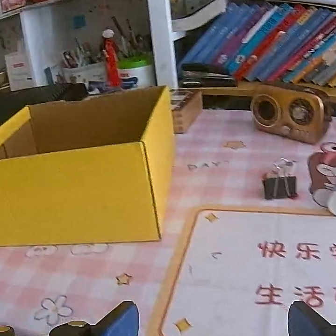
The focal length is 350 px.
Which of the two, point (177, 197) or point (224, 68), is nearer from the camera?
point (177, 197)

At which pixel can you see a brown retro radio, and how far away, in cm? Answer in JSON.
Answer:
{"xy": [292, 113], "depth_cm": 55.0}

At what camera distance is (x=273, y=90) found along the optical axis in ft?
1.861

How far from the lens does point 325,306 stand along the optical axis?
0.877 feet

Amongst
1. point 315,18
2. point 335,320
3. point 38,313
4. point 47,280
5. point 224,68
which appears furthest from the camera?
point 224,68

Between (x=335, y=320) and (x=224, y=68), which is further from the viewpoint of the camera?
(x=224, y=68)

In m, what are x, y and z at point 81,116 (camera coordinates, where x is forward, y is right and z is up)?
(0.539, -0.137, 0.083)

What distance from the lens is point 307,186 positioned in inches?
17.41

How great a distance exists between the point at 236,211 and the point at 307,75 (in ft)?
1.610

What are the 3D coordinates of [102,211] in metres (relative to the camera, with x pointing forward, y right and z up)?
(0.364, -0.070, -0.045)

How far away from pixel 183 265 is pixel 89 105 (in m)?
0.305

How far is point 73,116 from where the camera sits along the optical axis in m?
0.542

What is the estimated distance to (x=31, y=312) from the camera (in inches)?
12.04

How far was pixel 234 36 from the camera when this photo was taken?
754 millimetres

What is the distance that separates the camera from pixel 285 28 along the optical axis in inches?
27.92

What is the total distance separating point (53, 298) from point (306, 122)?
17.99 inches

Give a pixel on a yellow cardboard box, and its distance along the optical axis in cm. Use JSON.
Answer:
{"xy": [69, 190], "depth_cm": 35.4}

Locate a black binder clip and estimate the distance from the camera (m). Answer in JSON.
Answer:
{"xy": [278, 188], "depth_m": 0.422}

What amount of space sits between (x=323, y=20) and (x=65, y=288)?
0.718m

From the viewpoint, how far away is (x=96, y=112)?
1.751ft
